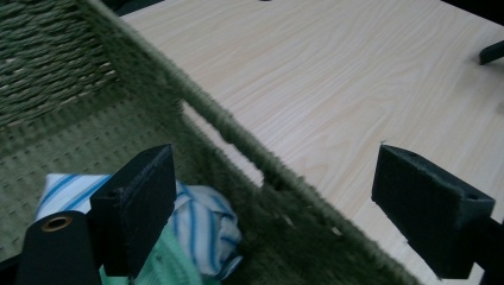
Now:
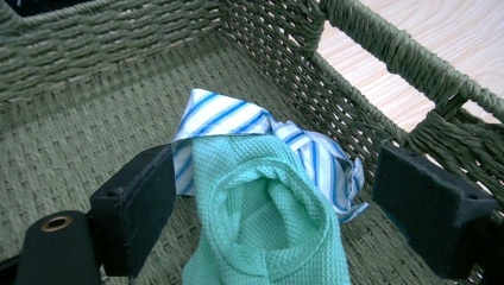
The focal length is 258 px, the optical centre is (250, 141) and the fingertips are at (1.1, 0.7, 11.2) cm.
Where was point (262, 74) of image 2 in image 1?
[158, 124]
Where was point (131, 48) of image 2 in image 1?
[11, 113]
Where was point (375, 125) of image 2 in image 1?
[236, 182]
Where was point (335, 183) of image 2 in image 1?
[213, 240]
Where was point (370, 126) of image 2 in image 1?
[234, 183]
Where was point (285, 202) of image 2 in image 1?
[162, 271]
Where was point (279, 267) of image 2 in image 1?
out of view
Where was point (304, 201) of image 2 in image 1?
[175, 271]
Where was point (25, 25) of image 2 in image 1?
out of view
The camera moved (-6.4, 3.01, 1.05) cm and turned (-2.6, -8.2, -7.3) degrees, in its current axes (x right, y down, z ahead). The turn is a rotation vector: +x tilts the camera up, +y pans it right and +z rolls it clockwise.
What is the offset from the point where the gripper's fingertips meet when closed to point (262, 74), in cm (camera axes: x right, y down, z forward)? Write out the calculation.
Match in image 1: (158, 124)
Lens distortion: small
With the camera's turn undone = (158, 124) rotated by (2.6, 8.2, 7.3) degrees = (201, 104)
Disparity in x = 201 - 262 = -61 px
Pixels from centre = 201 - 250 = -49 px
Depth = (focal length · move right - pixels from centre · move ahead) / disparity = (258 · (-6.4) - (-49) · 1.05) / (-61) = (-1651.2 - (-51.45)) / (-61) = -1599.75 / (-61) = 26.2 cm
Right of the camera = (x - centre x) · depth / focal length = (262 - 250) · 26.2 / 258 = 1.2 cm
Down from the camera = (y - centre y) · depth / focal length = (74 - 141) · 26.2 / 258 = -6.8 cm
Offset = (right, down, depth) - fingertips = (1.2, -6.8, 26.2) - (1.1, 0.7, 11.2) = (0.1, -7.5, 15.0) cm
Is that point where the fingertips would close? no
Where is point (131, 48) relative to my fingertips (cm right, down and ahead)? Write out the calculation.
Match in image 1: (11, 113)
Lens distortion: small
With the camera's turn undone = (11, 113) rotated by (2.6, 8.2, 7.3) degrees = (76, 80)
Disparity in x = 76 - 131 = -55 px
Pixels from centre = 76 - 250 = -174 px
Depth = (focal length · move right - pixels from centre · move ahead) / disparity = (258 · (-6.4) - (-174) · 1.05) / (-55) = (-1651.2 - (-182.7)) / (-55) = -1468.5 / (-55) = 26.7 cm
Right of the camera ≈ -12.5 cm
Down from the camera ≈ -9.8 cm
Offset = (right, down, depth) - fingertips = (-12.5, -9.8, 26.7) - (1.1, 0.7, 11.2) = (-13.6, -10.5, 15.5) cm
Is that point where the fingertips would close? no
